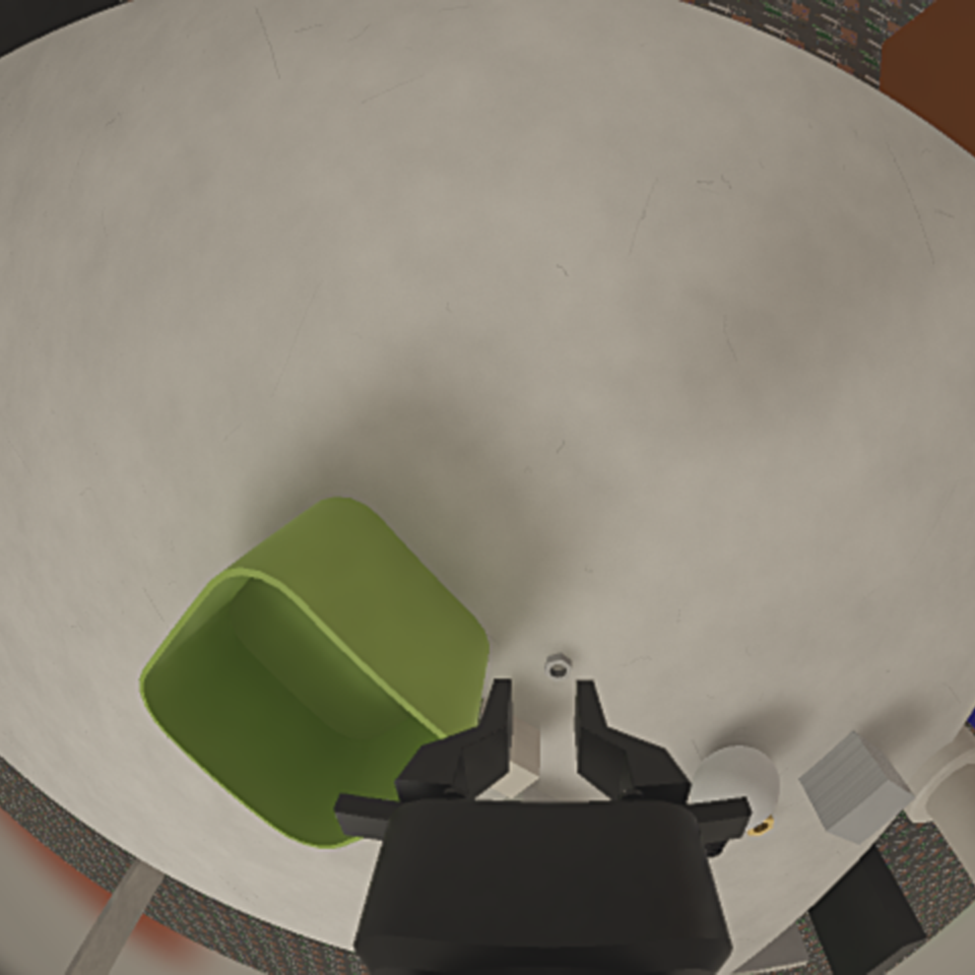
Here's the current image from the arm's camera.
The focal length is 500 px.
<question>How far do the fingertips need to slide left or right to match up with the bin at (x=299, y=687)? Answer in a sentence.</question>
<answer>Relative to the jaws, the side-to-side position of the bin at (x=299, y=687) is 146 mm to the left.</answer>
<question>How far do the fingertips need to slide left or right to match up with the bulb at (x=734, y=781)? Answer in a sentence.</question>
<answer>Relative to the jaws, the side-to-side position of the bulb at (x=734, y=781) is 102 mm to the right.</answer>
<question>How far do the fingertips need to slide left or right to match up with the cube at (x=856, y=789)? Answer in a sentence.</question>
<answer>Relative to the jaws, the side-to-side position of the cube at (x=856, y=789) is 195 mm to the right.</answer>
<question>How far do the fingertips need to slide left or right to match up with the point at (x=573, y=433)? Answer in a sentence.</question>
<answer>Relative to the jaws, the side-to-side position of the point at (x=573, y=433) is 13 mm to the right.</answer>
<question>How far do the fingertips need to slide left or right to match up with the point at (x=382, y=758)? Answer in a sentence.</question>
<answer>Relative to the jaws, the side-to-side position of the point at (x=382, y=758) is 89 mm to the left.</answer>
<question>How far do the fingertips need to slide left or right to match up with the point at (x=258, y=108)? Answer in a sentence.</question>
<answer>Relative to the jaws, the side-to-side position of the point at (x=258, y=108) is 147 mm to the left.</answer>
